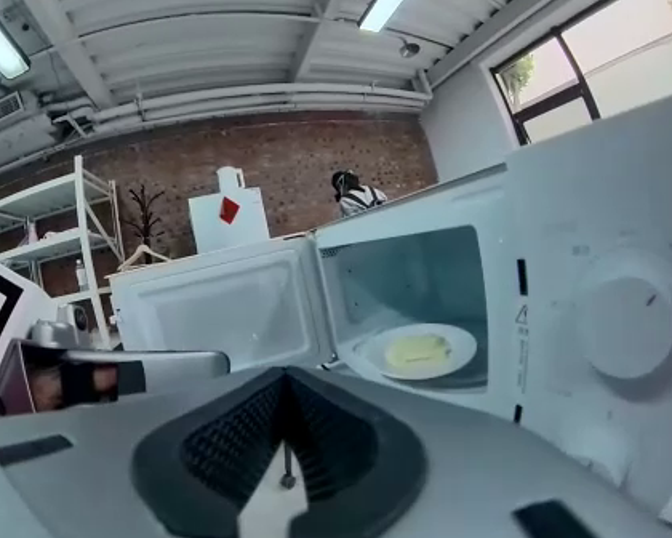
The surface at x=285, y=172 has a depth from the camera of 2.14m.
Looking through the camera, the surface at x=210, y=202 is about 1.38m away.
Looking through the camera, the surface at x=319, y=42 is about 1.47m away.
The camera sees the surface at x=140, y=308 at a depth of 0.29m.
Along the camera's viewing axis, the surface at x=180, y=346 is 0.32m out.
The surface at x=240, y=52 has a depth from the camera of 1.48m.
